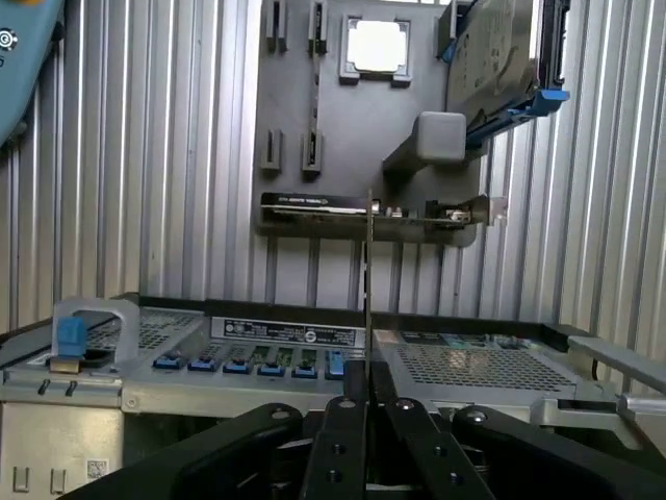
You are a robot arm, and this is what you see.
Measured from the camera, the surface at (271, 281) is thirty-nine centimetres away.
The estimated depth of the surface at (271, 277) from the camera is thirty-nine centimetres.
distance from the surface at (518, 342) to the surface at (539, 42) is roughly twenty-four centimetres
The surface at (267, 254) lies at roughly thirty-eight centimetres from the camera.
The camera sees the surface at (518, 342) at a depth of thirty-six centimetres.
